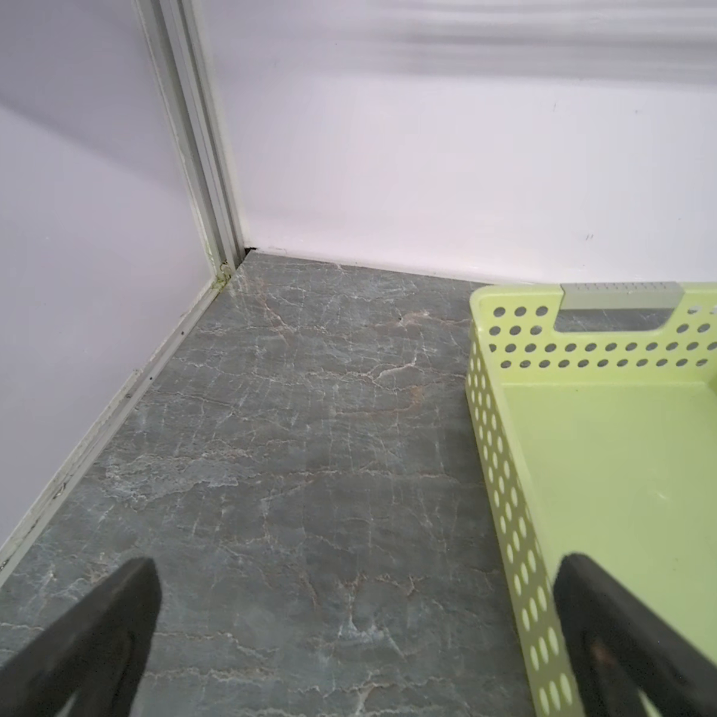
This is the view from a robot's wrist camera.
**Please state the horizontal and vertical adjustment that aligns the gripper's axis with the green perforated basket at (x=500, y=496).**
90 millimeters to the right and 86 millimeters down

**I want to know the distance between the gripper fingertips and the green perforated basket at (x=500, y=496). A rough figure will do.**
approximately 166 millimeters

